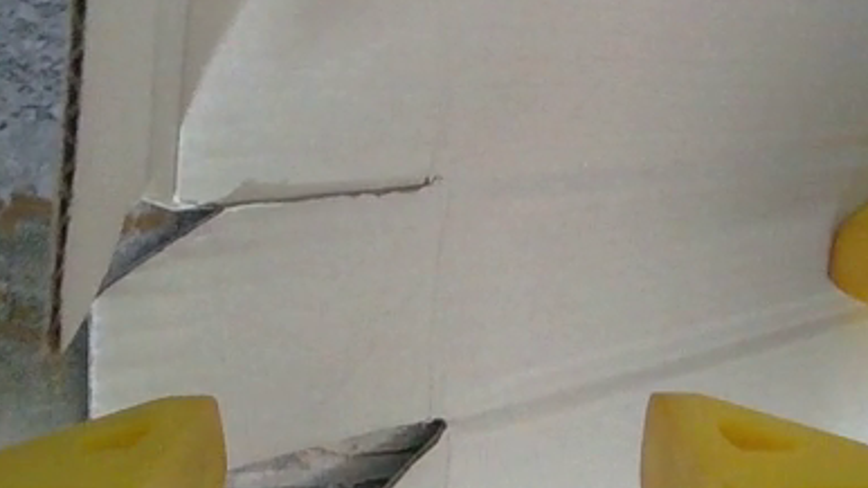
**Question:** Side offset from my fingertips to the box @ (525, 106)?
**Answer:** 1.5cm right

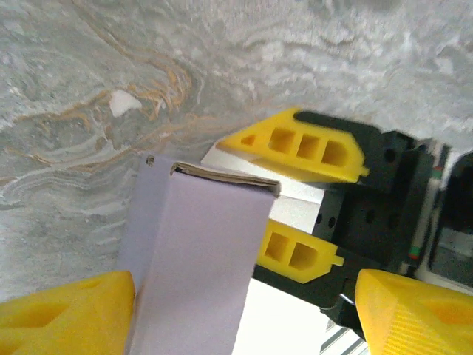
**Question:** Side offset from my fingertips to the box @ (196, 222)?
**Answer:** 1.5cm left

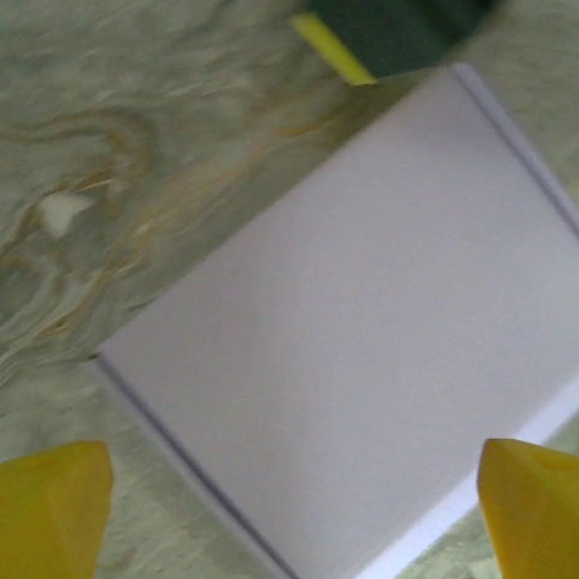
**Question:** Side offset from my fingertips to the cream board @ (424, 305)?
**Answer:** 5.5cm right

